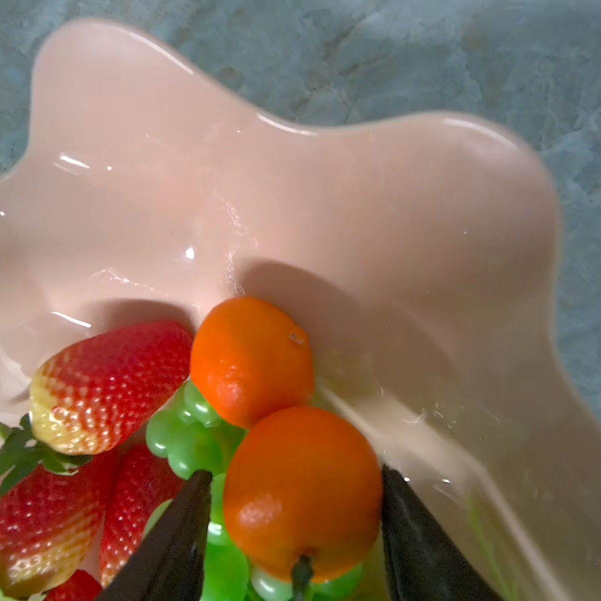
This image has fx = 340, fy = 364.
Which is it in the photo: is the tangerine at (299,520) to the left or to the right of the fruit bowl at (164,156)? right
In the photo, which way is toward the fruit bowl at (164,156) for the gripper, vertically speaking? up
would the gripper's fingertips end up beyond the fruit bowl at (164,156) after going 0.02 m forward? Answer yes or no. no
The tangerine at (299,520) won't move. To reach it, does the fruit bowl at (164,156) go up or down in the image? down
